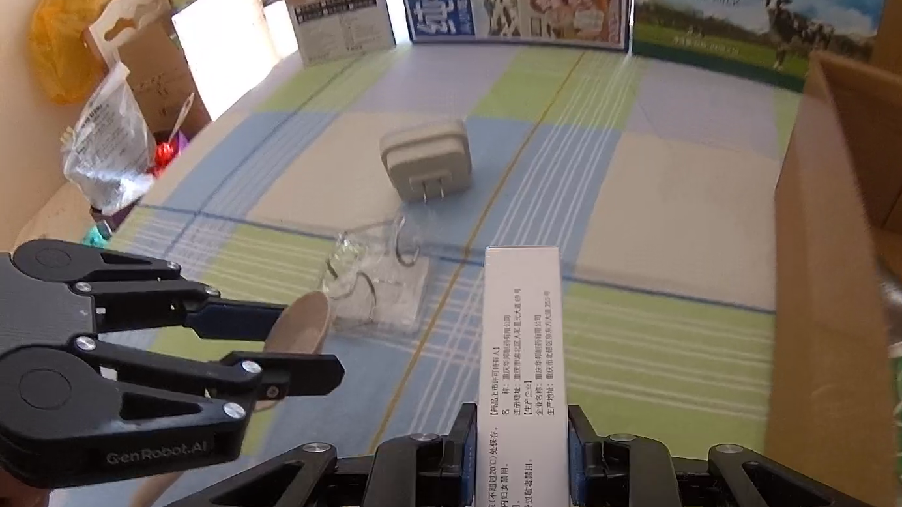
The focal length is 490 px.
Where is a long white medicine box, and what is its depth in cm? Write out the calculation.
Location: (521, 345)
Opposite edges: (478, 398), (566, 398)
Span in the image = 566 − 478 = 88 px
Physical span ≈ 2.1 cm
Distance = focal length × physical span / span in the image = 490 × 2.1 / 88 = 11.7 cm
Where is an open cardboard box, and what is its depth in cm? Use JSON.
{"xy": [839, 254], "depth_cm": 17.5}
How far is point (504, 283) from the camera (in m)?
0.13
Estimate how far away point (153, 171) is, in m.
0.89
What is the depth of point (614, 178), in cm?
35.9
